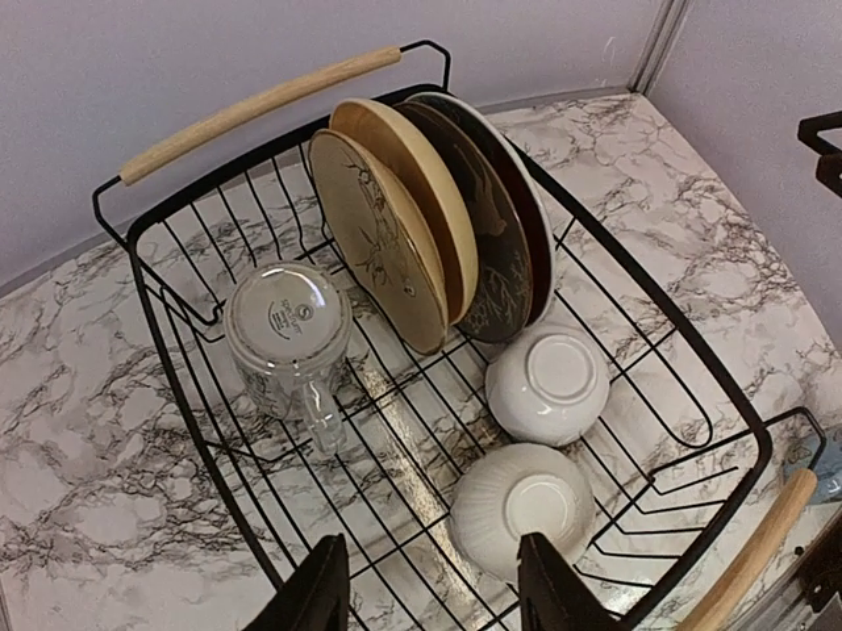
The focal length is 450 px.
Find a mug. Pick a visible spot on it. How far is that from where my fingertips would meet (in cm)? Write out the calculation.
Where the fingertips would meet: at (433, 555), depth ≈ 9.3 cm
Mug: at (287, 316), depth ≈ 27.9 cm
Ahead = object depth - fingertip depth = 27.9 - 9.3 = 18.6 cm
Right of the fingertips ≈ -9.3 cm
Down from the fingertips ≈ -5.9 cm
Straight-line distance = sqrt(ahead^2 + right^2 + down^2) = sqrt(18.6^2 + (-9.3)^2 + (-5.9)^2) = 21.6 cm
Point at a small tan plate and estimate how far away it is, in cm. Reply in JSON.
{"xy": [366, 121], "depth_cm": 27.5}
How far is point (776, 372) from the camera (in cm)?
43.3
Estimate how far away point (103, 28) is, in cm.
28.0
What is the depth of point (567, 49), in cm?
56.2
